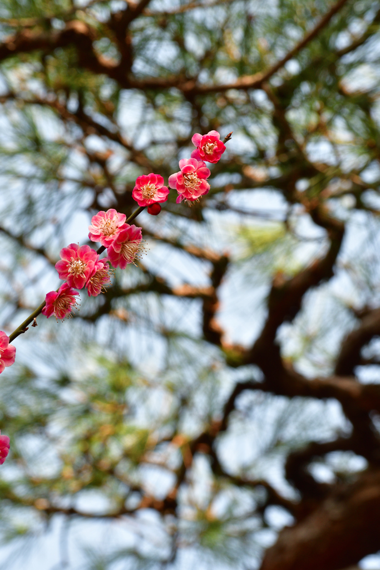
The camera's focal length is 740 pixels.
How far are the blossom facing camera seen at [190, 180] and the flowering twig seen at [207, 152] from each other? In m, please. Round it.
About 0.02 meters apart.

Compared to 0.059 meters, is the blossom facing camera seen at [190, 180] wider? Return a boolean.
false

